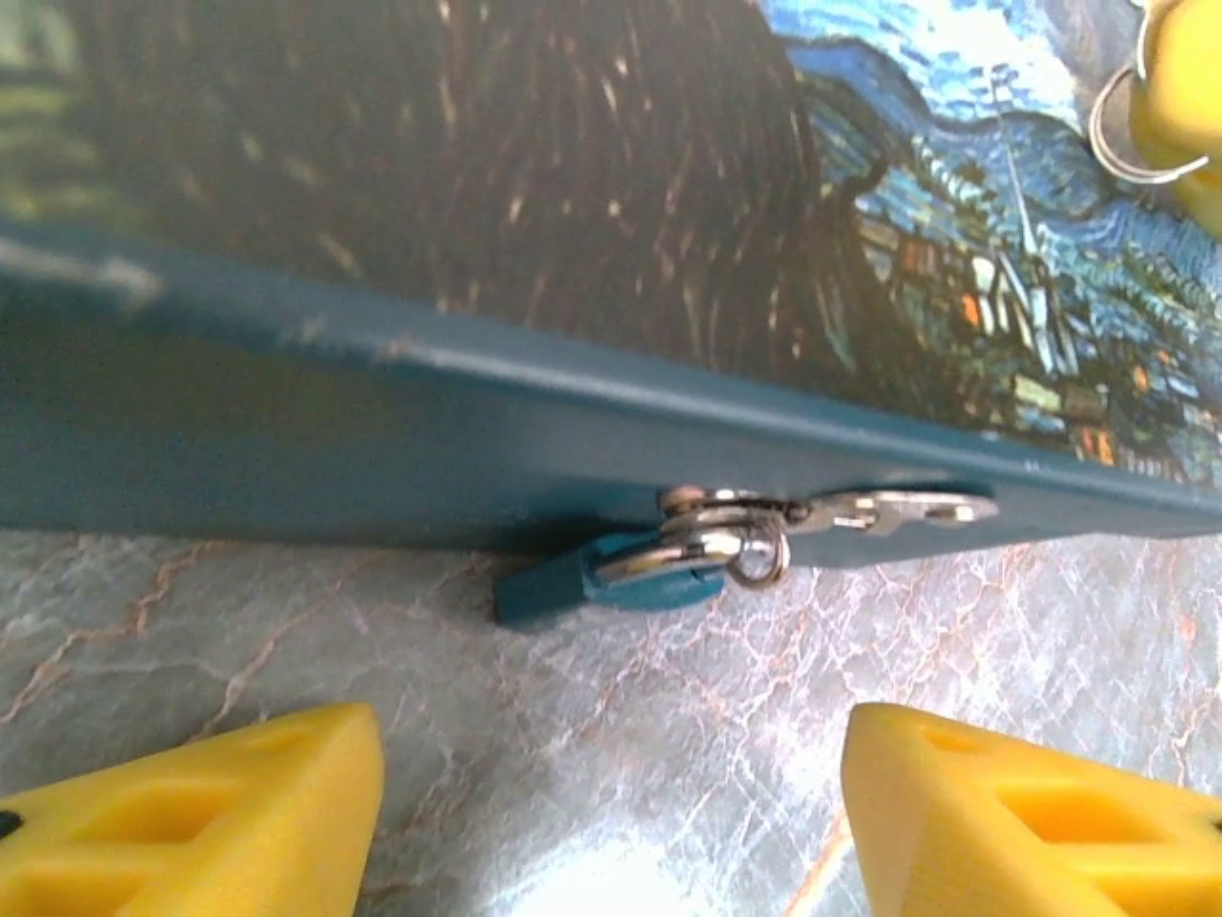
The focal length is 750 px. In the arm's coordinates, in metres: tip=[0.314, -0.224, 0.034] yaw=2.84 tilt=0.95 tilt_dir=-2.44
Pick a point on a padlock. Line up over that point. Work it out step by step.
Padlock: pixel (610, 579)
Going straight down, the gripper lands at: (517, 732)
Gap right in the image ≈ -0.004 m
Gap up in the image ≈ 0.019 m
Image right, in the arm's axes = (cos(yaw), sin(yaw)) = (cos(2.84), sin(2.84)) = (-0.955, 0.297)
Image up, in the arm's axes = (-sin(yaw), cos(yaw)) = (-0.297, -0.955)
Move = gap right × image right + gap up × image up = -0.004 × (-0.955, 0.297) + 0.019 × (-0.297, -0.955) = (-0.002, -0.019) m
New position = tip + move = (0.314, -0.224) + (-0.002, -0.019) = (0.312, -0.243) m
Distance to move = √((-0.002)² + (-0.019)²) = 0.019 m
Lined up to begin with (within 0.02 m)? 0.019 < 0.02, so yes
